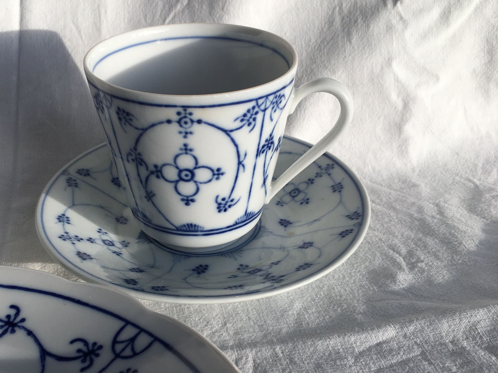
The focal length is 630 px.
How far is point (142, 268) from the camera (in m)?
0.27
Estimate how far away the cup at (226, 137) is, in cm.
26.2
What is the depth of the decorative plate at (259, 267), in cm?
28.0
